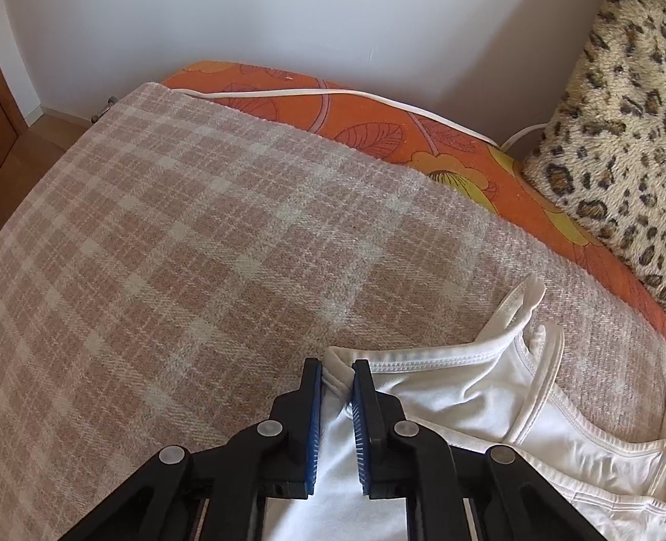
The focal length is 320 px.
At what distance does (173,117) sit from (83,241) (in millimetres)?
117

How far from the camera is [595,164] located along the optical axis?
0.534 ft

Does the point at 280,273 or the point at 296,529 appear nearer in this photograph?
the point at 296,529

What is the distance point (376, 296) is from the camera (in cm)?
14.6

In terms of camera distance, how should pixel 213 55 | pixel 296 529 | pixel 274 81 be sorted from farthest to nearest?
pixel 213 55 → pixel 274 81 → pixel 296 529

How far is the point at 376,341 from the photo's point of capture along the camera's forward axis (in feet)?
0.445

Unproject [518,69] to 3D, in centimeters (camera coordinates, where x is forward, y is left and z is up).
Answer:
(20.8, -16.5, 18.3)

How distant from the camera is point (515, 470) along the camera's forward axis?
52mm

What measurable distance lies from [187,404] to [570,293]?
8.64 inches

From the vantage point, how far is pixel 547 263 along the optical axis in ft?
0.552

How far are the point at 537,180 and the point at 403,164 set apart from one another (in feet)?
0.356

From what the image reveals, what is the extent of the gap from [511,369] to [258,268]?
0.416ft

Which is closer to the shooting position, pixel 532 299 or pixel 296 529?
pixel 296 529

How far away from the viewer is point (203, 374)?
12.0 centimetres

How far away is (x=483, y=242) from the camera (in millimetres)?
169

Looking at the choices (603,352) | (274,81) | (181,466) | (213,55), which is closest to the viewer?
(181,466)

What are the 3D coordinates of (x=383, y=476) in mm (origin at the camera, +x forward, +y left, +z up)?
(62, -12, -47)

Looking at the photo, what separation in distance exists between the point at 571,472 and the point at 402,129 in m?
0.247

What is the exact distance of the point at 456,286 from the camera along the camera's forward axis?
153 mm

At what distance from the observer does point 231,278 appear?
0.470 ft

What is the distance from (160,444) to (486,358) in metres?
0.143

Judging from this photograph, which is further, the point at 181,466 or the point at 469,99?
the point at 469,99

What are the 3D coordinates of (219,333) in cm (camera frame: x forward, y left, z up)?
(13.0, 4.9, -2.7)
